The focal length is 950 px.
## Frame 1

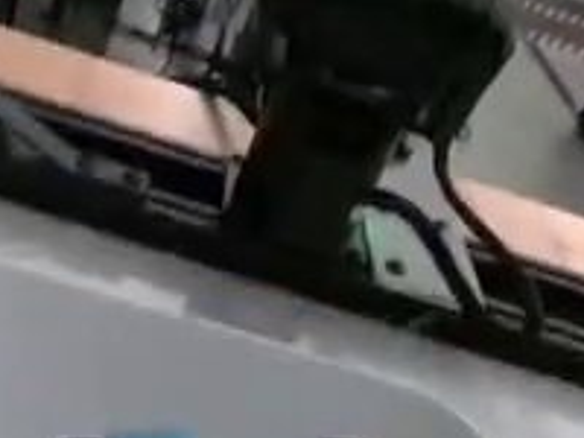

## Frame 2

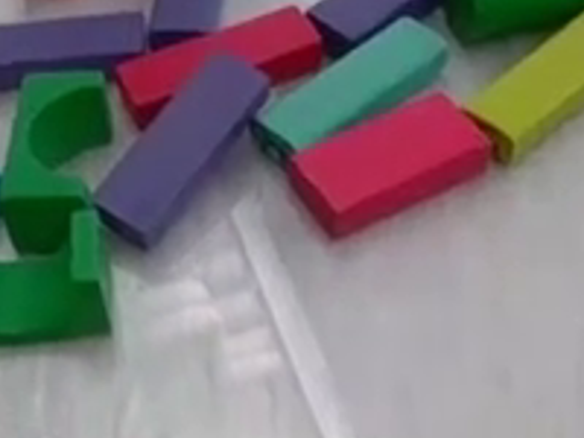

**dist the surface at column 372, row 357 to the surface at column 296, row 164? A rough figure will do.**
~74 mm.

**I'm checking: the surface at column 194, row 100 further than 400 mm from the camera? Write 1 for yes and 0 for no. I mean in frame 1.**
1

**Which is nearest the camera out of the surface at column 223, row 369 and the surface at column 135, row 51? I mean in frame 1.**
The surface at column 223, row 369.

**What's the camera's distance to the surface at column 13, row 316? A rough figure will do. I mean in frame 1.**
~226 mm.

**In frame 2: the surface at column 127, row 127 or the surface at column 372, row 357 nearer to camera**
The surface at column 372, row 357.

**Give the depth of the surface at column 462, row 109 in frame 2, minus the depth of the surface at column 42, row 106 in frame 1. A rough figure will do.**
-87 mm.

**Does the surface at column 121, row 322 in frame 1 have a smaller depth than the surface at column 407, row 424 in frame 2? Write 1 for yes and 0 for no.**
1

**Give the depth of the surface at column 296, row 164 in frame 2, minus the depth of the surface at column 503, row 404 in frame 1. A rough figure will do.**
-71 mm.

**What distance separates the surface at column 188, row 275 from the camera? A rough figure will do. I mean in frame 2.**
~323 mm.

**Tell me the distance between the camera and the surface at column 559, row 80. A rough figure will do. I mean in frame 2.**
~359 mm.

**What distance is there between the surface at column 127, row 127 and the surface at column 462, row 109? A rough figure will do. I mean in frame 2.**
~121 mm.

